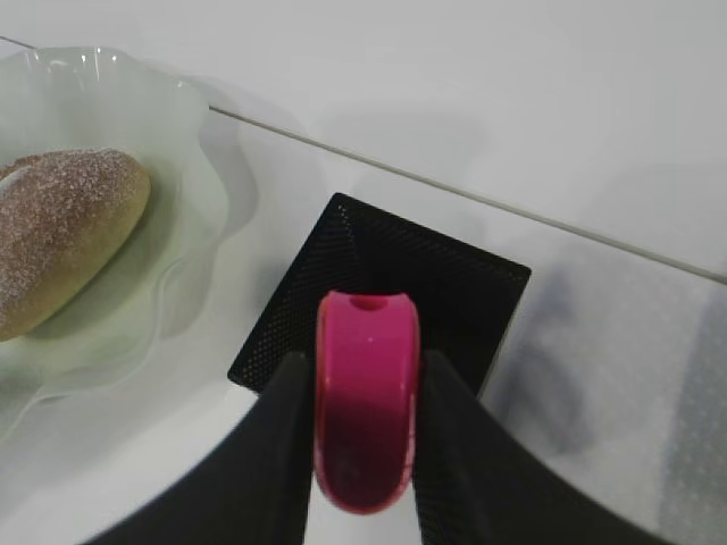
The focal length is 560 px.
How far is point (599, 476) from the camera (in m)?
0.243
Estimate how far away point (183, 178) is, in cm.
30.6
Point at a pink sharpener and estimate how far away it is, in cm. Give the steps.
Pixel: (367, 341)
Edges: (363, 513), (369, 295)
Size in the image = sqrt((369 - 363)^2 + (513 - 295)^2) = 218 px
Physical size ≈ 4.2 cm
Distance from the camera = focal length * physical size / size in the image = 560 * 4.2 / 218 = 10.8 cm
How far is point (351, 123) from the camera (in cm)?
34.2
